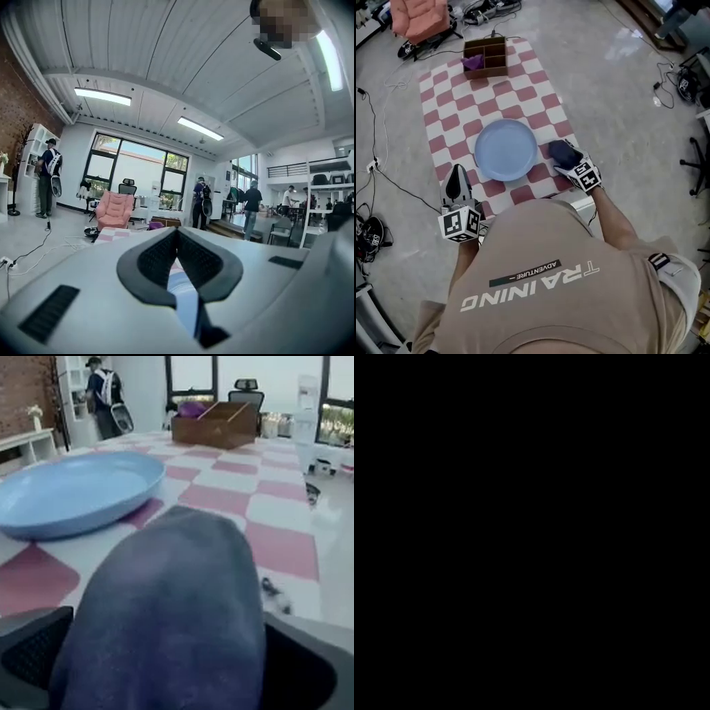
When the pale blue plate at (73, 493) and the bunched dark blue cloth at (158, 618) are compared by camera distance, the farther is the pale blue plate.
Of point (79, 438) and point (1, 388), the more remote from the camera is point (79, 438).
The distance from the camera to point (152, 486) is 20 cm.
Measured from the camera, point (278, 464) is 36 cm away.
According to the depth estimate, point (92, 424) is 265 cm from the camera.
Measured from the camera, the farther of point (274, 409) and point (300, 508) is point (274, 409).
